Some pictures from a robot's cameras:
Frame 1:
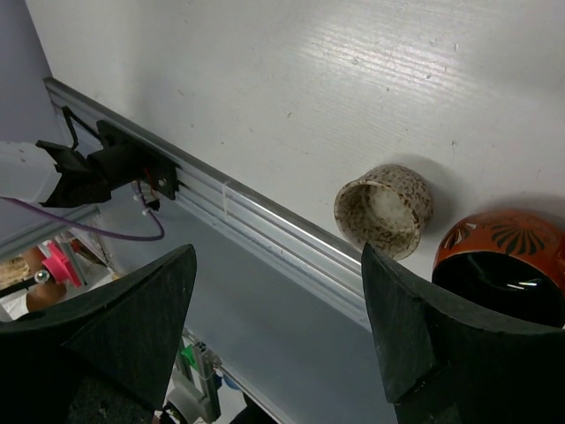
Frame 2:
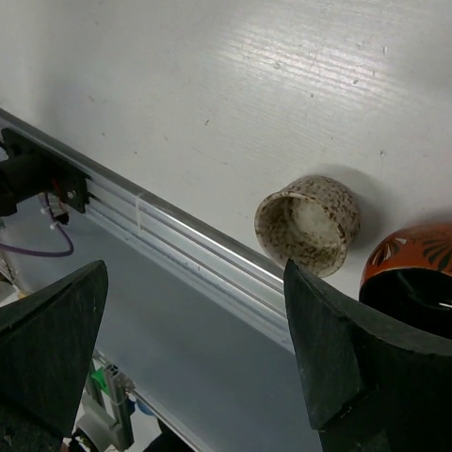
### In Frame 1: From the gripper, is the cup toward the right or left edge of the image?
Right

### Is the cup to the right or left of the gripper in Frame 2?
Right

